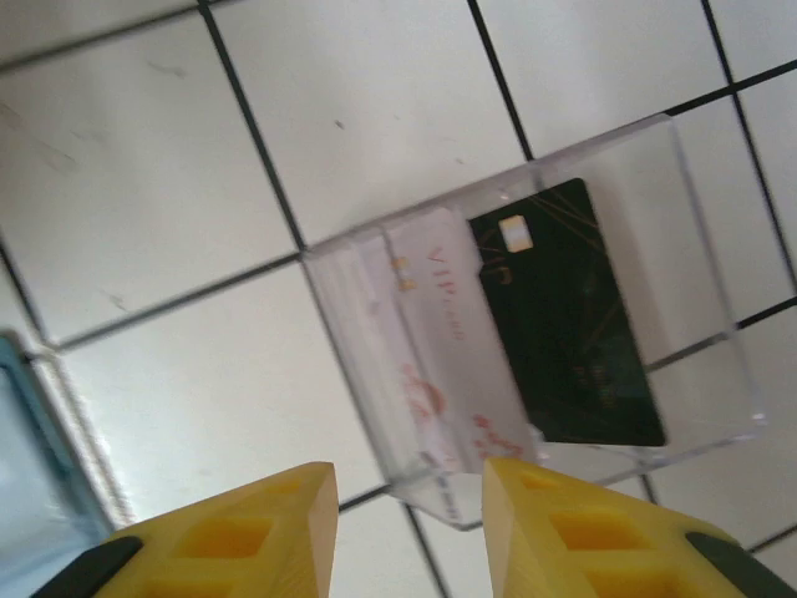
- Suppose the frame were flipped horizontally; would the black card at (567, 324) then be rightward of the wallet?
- no
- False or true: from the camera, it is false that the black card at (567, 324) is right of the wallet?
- false
